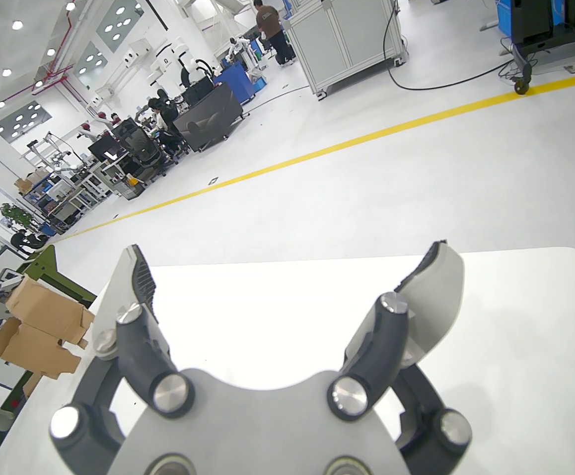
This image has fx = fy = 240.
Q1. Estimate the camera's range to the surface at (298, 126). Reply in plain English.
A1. The surface at (298, 126) has a depth from the camera of 8.2ft.

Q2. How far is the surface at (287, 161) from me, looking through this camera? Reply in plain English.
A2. Seen from the camera, the surface at (287, 161) lies at a depth of 6.8ft.

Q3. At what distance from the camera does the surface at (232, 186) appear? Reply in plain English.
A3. The distance from the camera to the surface at (232, 186) is 7.5ft.

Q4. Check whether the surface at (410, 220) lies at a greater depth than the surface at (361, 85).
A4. No

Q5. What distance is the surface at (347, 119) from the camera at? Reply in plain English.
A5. The depth of the surface at (347, 119) is 6.8ft.

